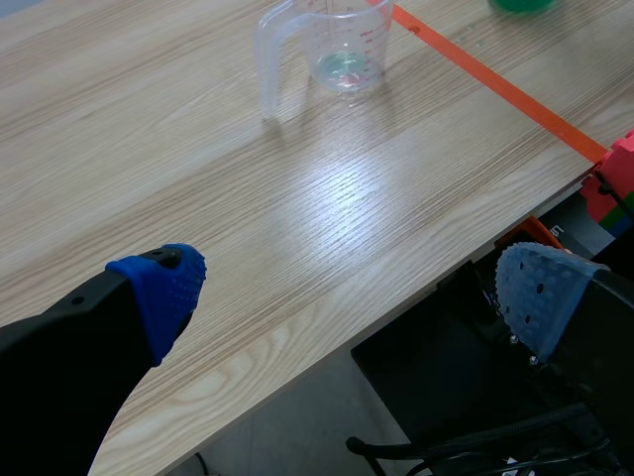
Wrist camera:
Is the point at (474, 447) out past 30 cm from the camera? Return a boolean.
true
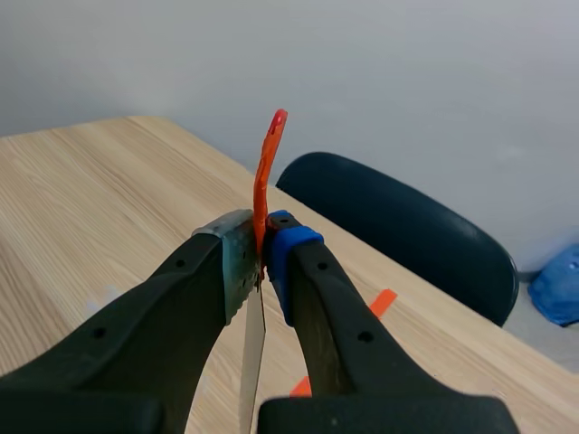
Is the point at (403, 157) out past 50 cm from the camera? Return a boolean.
true
